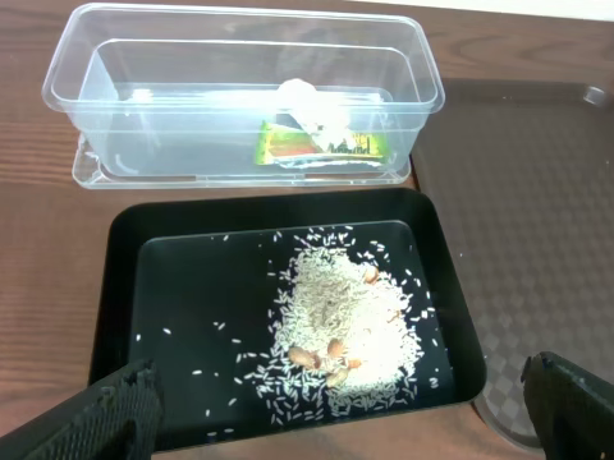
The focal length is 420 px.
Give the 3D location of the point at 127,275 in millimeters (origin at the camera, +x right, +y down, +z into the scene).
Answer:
(-145, 37, 349)

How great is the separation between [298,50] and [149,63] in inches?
5.89

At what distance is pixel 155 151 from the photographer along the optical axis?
375mm

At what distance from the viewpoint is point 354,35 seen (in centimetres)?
41.2

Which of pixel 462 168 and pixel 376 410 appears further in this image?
pixel 462 168

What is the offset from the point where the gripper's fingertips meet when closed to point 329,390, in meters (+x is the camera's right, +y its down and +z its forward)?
(0.010, 0.088, 0.219)

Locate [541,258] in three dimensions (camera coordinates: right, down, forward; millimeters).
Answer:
(226, 28, 382)

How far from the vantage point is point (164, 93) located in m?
0.454

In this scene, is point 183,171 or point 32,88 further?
point 32,88

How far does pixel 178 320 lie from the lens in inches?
13.28

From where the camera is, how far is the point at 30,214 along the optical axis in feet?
1.270

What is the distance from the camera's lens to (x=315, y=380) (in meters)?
0.317

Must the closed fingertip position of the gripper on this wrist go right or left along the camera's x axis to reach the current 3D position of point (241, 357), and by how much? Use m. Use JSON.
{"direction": "left", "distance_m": 0.057}

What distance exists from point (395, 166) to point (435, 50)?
23.6cm

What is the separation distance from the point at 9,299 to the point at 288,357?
225 mm

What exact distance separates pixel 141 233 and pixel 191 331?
97 millimetres

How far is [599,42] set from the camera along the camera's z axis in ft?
1.916

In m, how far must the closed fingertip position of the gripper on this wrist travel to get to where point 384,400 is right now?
0.242

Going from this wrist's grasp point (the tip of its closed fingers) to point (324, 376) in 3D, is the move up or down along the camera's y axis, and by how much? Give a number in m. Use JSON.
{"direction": "down", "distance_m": 0.079}

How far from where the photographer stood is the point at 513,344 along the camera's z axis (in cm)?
33.7

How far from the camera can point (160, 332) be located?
0.331m

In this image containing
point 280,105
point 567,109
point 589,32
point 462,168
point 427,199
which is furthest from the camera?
point 589,32

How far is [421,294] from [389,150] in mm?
139

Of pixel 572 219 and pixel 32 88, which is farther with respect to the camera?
pixel 32 88

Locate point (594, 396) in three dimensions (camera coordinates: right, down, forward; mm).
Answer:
(50, 29, 68)

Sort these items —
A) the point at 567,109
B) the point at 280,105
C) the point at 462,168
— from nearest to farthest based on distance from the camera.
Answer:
the point at 280,105, the point at 462,168, the point at 567,109

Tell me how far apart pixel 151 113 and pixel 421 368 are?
0.291 metres
